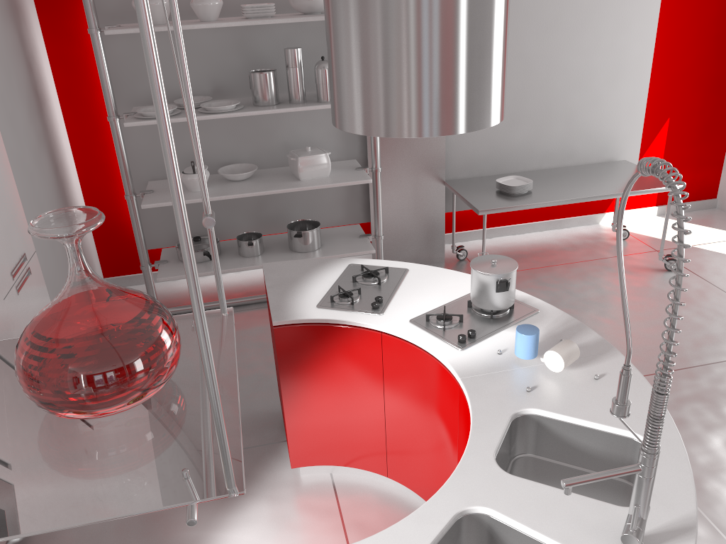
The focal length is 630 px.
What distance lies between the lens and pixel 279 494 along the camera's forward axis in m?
2.90

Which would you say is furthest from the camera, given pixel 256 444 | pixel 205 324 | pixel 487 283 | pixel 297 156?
pixel 297 156

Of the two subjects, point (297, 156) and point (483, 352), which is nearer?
point (483, 352)

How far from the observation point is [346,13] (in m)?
2.02

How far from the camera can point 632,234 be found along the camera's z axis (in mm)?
5440

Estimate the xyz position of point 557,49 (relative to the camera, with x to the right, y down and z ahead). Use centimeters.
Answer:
(144, -165, 466)

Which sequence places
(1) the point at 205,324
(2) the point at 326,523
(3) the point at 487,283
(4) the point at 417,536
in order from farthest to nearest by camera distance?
(2) the point at 326,523 > (3) the point at 487,283 > (4) the point at 417,536 > (1) the point at 205,324

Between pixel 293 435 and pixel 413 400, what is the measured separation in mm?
639

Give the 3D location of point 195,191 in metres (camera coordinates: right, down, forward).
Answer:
(-1.09, -0.52, 4.09)

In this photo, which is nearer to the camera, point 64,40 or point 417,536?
point 417,536

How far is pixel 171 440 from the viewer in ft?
2.62

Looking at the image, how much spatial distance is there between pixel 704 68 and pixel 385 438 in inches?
178

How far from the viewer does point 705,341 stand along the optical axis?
3876mm

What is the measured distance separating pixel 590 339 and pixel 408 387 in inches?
28.5

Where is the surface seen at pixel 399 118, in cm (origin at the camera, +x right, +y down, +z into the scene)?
(12, -51, 207)

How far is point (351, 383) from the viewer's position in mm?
2693

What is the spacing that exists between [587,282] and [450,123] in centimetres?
299

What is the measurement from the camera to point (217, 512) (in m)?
2.82

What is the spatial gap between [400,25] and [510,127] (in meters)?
3.09

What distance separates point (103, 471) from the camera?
751mm

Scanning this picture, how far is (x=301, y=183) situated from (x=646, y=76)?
9.46 feet

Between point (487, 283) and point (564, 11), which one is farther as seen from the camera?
point (564, 11)

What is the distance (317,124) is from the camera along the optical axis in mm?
4510
